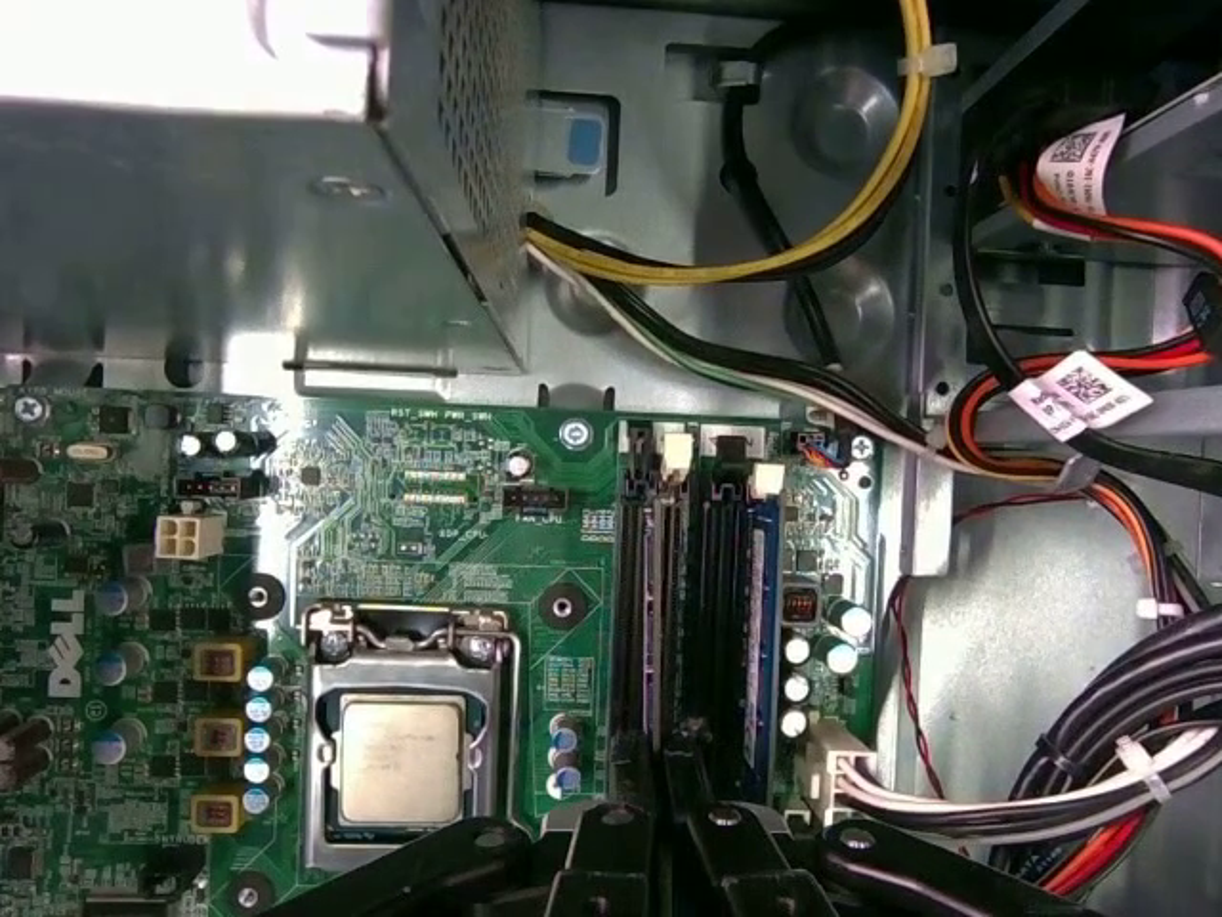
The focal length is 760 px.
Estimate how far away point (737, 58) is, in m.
0.200
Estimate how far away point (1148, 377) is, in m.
0.139
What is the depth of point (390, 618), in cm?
18.6
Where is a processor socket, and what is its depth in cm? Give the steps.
Position in the image: (401, 755)
Edges: (400, 696), (400, 826)
Size in the image = 826 − 696 = 130 px
True size ≈ 3.2 cm
Depth = focal length × true size ÷ size in the image = 760 × 3.2 ÷ 130 = 18.7 cm
